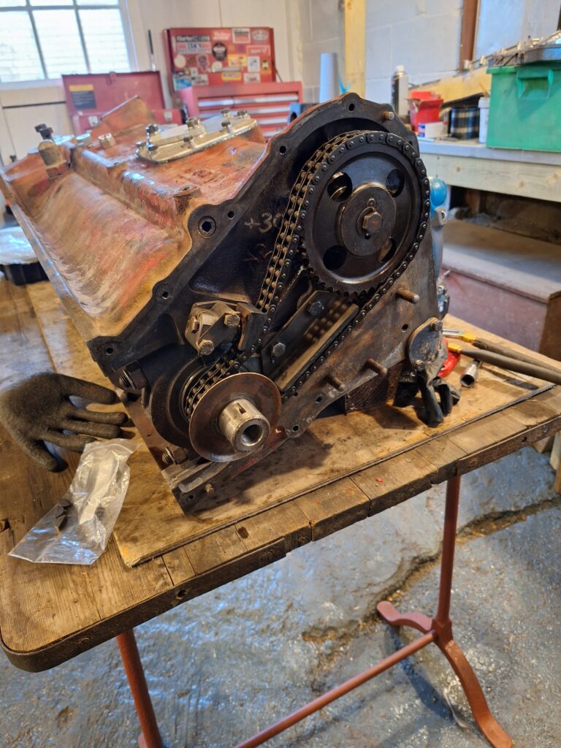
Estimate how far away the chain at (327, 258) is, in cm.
43.0
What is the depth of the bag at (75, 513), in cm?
53.9
